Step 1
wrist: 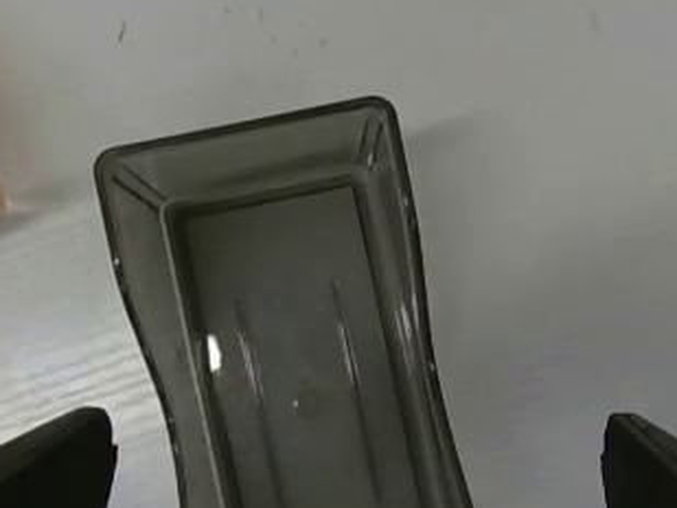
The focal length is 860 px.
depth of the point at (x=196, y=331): 28.6 centimetres
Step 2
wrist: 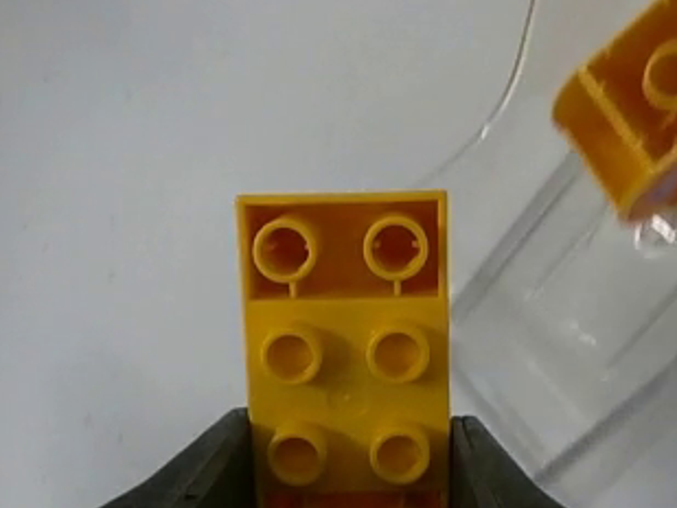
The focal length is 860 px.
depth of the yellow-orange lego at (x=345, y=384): 13.2 centimetres
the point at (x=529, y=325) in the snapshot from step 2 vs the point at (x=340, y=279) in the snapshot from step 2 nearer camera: the point at (x=340, y=279) in the snapshot from step 2
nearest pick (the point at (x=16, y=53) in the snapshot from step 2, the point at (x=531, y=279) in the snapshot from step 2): the point at (x=531, y=279) in the snapshot from step 2
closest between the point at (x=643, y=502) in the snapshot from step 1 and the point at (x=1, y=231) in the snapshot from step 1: the point at (x=643, y=502) in the snapshot from step 1
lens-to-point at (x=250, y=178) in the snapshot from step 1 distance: 27.7 centimetres
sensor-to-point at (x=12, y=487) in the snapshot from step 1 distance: 11.1 centimetres
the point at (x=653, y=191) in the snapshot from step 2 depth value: 19.6 centimetres
